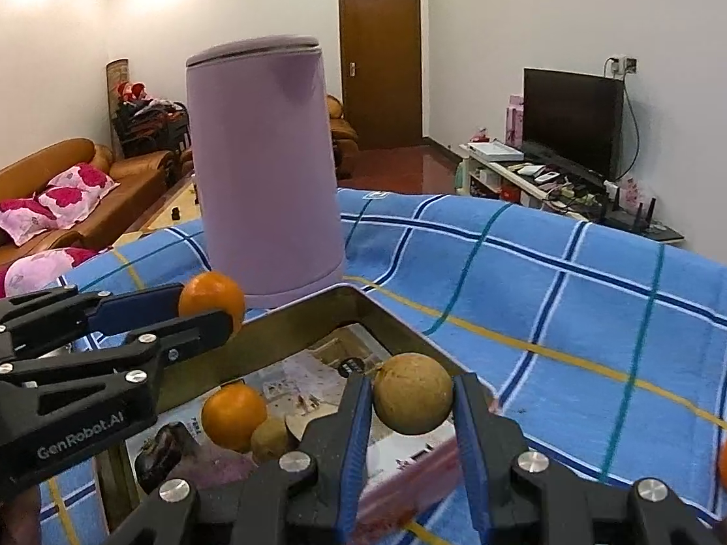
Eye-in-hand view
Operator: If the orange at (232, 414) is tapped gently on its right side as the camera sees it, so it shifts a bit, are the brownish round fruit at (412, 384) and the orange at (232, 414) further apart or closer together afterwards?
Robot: further apart
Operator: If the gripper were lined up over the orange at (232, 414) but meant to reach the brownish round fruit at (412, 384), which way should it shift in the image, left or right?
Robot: right
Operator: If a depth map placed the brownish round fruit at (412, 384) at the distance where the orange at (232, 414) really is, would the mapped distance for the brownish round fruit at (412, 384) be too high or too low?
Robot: too high
